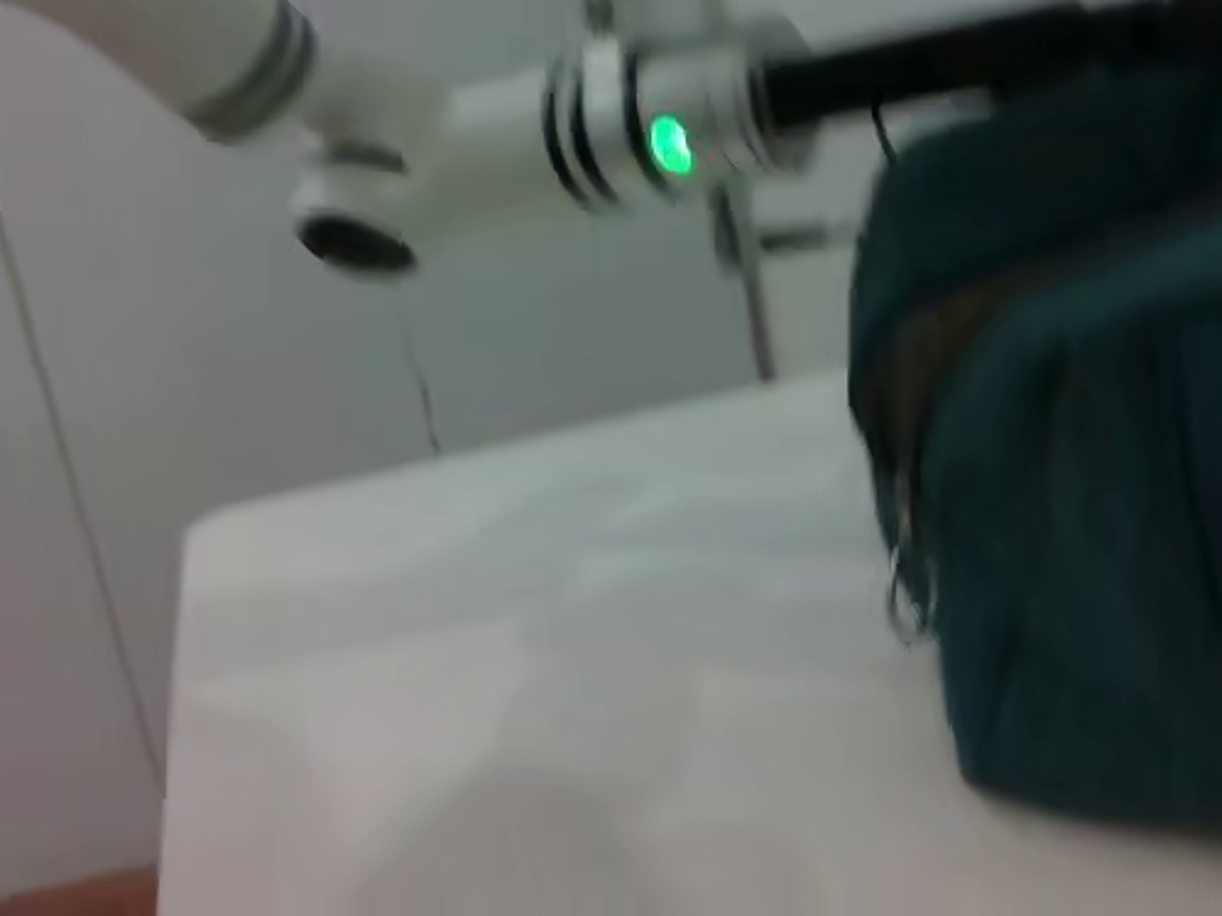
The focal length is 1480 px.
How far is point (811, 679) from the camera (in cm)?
53.8
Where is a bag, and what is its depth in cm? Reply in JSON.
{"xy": [1176, 478], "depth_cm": 33.5}
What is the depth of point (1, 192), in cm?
147.1
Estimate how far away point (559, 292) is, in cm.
154.3
